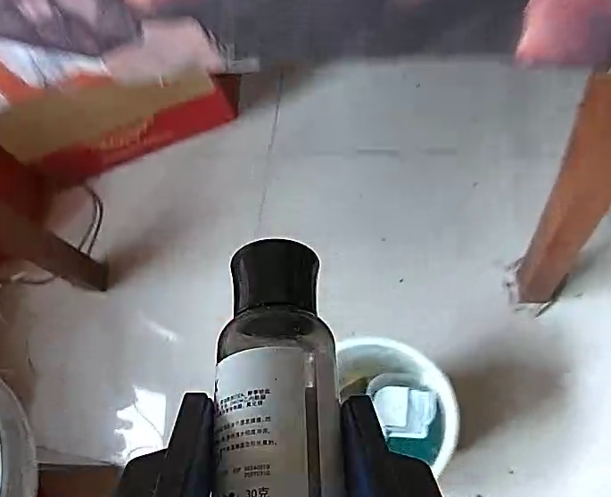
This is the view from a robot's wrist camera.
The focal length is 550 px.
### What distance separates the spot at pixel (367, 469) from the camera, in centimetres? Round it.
It's about 9 centimetres away.

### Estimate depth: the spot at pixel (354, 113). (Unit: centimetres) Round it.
Close to 89 centimetres.

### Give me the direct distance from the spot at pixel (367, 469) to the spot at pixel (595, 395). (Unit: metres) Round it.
approx 0.69 metres

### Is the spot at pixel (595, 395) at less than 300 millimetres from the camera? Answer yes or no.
no

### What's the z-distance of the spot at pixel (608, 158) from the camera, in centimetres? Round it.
Roughly 35 centimetres.

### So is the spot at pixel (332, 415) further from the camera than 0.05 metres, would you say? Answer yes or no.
yes

